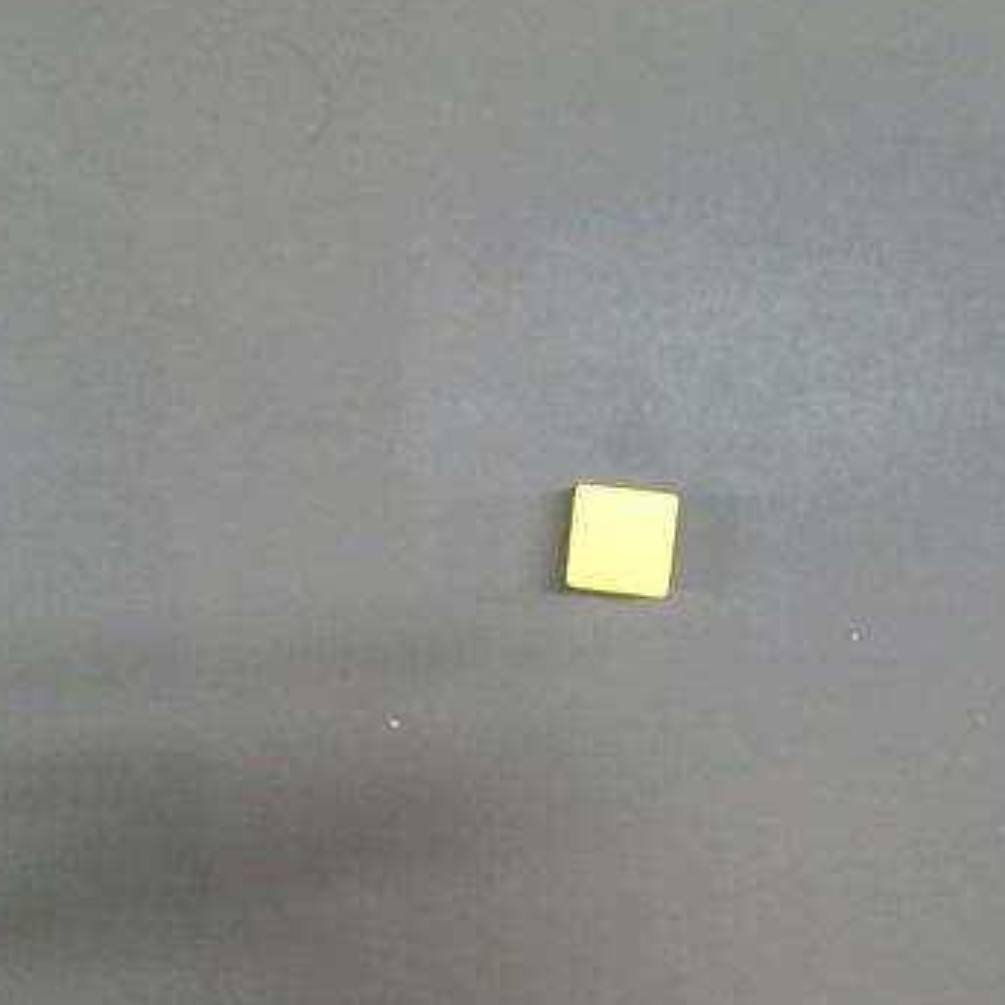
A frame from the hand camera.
Prompt: Any idea how wide the yellow block is? In centimetres, please.
Response: 4.9 centimeters.

Prompt: Quick one: depth of the yellow block? In centimetres, please.
Response: 54.3 centimeters.

